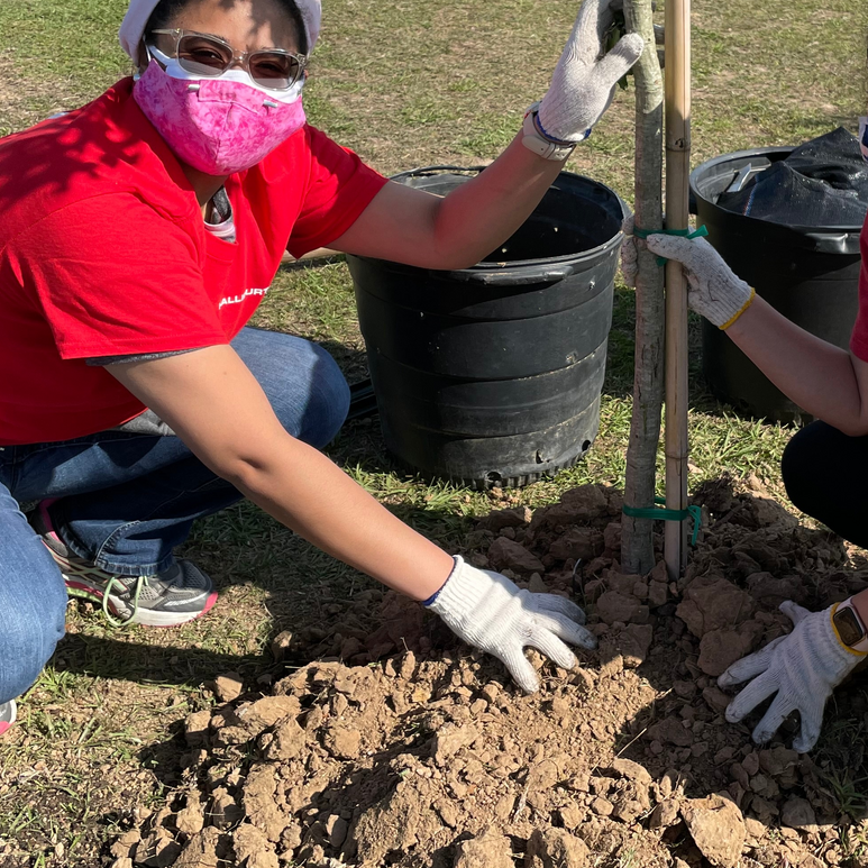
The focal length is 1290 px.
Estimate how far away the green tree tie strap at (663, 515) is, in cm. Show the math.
Edges: (622, 506), (698, 543)
Physical size ~ 16.4 cm
Size in pixels = sqrt((698 - 622)**2 + (543 - 506)**2) = 85 px
Distance = focal length * physical size / size in pixels = 1290 * 16.4 / 85 = 248.9 cm
